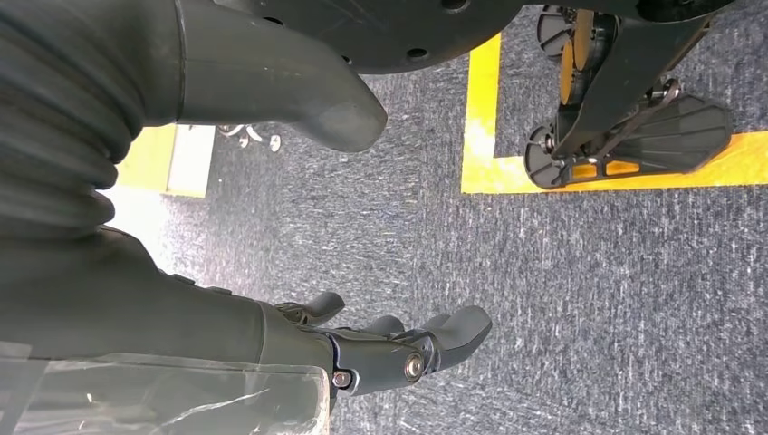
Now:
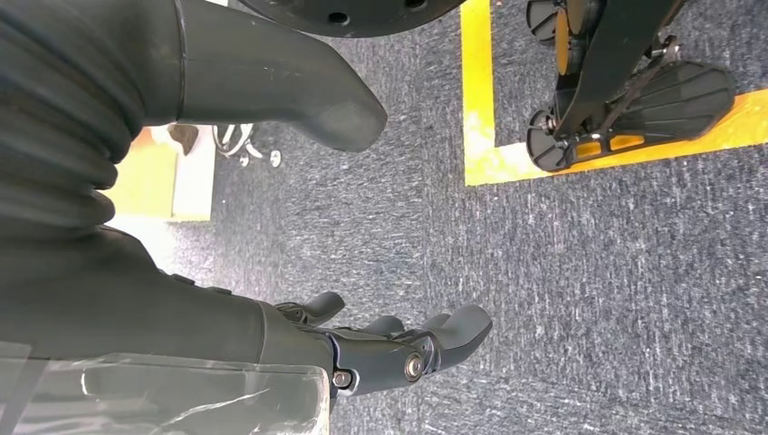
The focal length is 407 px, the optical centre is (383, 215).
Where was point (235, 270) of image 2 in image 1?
[227, 250]
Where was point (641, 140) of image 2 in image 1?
[636, 167]
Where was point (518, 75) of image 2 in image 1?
[523, 88]
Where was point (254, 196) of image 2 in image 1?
[250, 178]
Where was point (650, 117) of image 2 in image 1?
[648, 146]
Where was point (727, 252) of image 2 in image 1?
[707, 286]
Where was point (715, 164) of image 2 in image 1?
[705, 199]
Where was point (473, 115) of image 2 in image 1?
[475, 123]
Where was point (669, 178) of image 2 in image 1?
[660, 208]
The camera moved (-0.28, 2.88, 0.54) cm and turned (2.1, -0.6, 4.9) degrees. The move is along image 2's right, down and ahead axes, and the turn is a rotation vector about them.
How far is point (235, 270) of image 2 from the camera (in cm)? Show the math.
In image 1: (227, 250)
Lens distortion: small
Without the rotation = (227, 250) rotated by (-2.1, 0.6, -4.9) degrees = (235, 278)
Shift in y = 278 - 270 = 8 px, too small to triangulate
Estimated depth ≈ 131.1 cm
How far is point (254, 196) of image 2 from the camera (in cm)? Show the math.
In image 1: (250, 178)
Lens distortion: small
Without the rotation = (250, 178) rotated by (-2.1, 0.6, -4.9) degrees = (253, 204)
Shift in y = 204 - 196 = 8 px, too small to triangulate
Estimated depth ≈ 125.3 cm
